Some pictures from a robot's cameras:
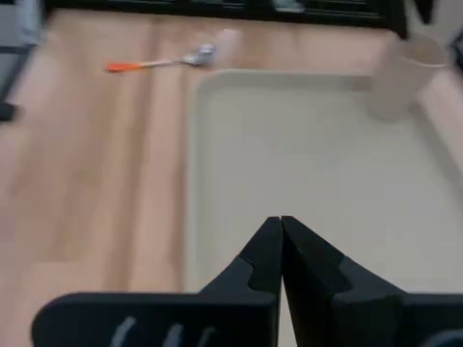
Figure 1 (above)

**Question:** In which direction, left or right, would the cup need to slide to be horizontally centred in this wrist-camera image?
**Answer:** left

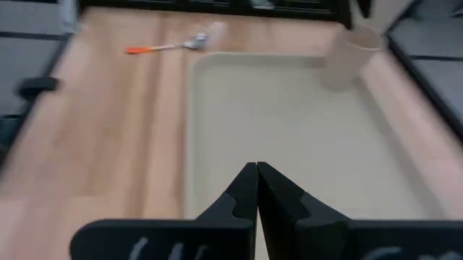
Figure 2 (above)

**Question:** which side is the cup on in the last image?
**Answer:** right

